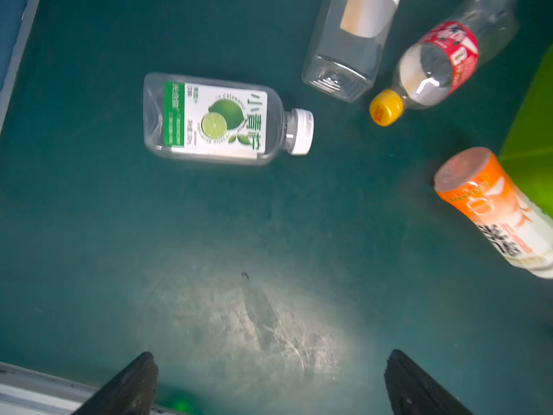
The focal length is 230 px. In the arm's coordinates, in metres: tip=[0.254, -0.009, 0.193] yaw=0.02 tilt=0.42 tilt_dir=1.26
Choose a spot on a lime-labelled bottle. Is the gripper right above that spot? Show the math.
Lime-labelled bottle: at (216, 120)
Going straight down, the gripper lands at: (245, 260)
Gap right in the picture ≈ -0.027 m
Gap up in the picture ≈ 0.133 m
Picture right, in the arm's axes = (cos(yaw), sin(yaw)) = (cos(0.02), sin(0.02)) = (1.000, 0.020)
Picture up, in the arm's axes = (-sin(yaw), cos(yaw)) = (-0.020, 1.000)
Move = gap right × picture right + gap up × picture up = -0.027 × (1.000, 0.020) + 0.133 × (-0.020, 1.000) = (-0.030, 0.132) m
Goal = tip + move = (0.254, -0.009) + (-0.030, 0.132) = (0.224, 0.123) m
Length of the move = √((-0.030)² + 0.132²) = 0.135 m
Lined up (within 0.02 m)? 0.135 ≥ 0.02, so no
